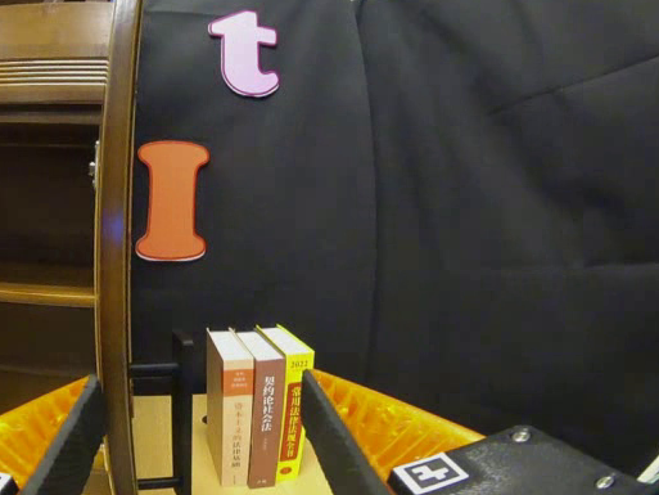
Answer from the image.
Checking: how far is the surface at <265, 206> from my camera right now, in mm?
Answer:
1033 millimeters
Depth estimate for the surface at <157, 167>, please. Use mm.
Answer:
889 millimeters
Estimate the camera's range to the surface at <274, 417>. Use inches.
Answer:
21.5 inches
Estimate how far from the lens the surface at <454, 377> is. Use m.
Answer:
0.933 meters
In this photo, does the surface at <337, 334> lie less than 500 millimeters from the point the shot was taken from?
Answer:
nope
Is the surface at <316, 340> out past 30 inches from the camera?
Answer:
yep
